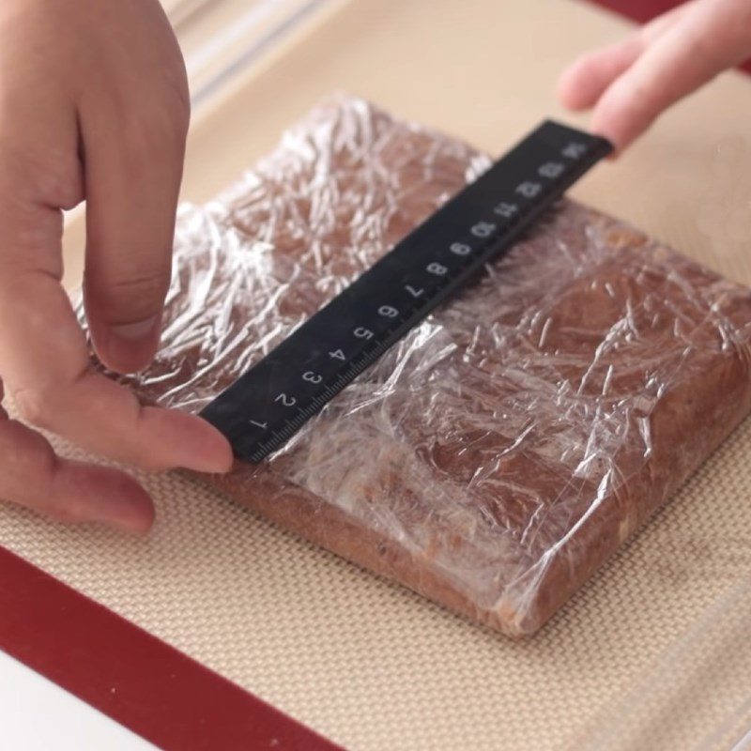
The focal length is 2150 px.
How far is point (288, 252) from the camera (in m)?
0.600
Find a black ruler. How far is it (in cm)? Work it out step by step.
Position in the image: (401, 289)
Endpoints: (226, 436), (587, 134)
Span in pixels = √((587 - 226)² + (436 - 134)²) = 471 px
Physical span ≈ 12.7 cm
Depth = focal length × physical span / span in pixels = 2150 × 12.7 / 471 = 58.0 cm
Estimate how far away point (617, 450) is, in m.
0.536
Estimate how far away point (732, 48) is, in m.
0.645
